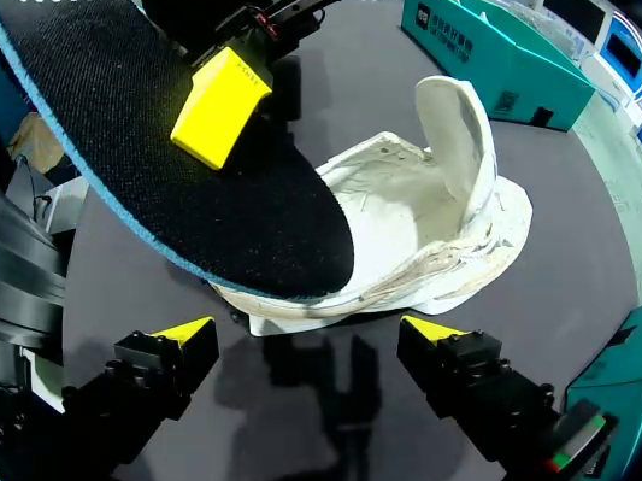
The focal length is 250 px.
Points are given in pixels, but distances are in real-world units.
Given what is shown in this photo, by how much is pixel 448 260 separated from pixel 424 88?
8.6 centimetres

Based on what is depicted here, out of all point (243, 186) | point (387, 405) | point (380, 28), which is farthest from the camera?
point (380, 28)

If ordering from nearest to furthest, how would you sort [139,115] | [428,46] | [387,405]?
[139,115] < [387,405] < [428,46]

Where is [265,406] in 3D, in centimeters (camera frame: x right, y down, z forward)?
(-4.4, 13.8, 17.5)

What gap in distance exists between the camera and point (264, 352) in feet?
0.635

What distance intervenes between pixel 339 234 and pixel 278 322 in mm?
101

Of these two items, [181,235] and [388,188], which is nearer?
[181,235]

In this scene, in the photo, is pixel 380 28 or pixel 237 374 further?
pixel 380 28

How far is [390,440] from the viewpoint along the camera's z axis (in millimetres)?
161

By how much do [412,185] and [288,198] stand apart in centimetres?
10.7

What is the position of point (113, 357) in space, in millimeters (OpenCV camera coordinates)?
(-214, 127, 180)

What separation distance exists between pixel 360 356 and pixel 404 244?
9.7 cm

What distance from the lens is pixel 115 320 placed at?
196 mm

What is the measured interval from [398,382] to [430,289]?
0.089m

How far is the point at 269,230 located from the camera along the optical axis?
8.8cm

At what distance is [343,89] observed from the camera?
1.048 ft

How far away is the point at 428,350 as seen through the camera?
8.6 centimetres

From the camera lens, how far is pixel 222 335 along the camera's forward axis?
0.649 ft

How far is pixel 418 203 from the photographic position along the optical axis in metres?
0.182

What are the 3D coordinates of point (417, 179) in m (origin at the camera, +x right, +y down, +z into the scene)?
(0.068, -0.042, 0.167)

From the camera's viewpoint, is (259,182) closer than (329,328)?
Yes

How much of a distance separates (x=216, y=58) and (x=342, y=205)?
0.430 ft

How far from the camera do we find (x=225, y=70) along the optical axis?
0.219ft
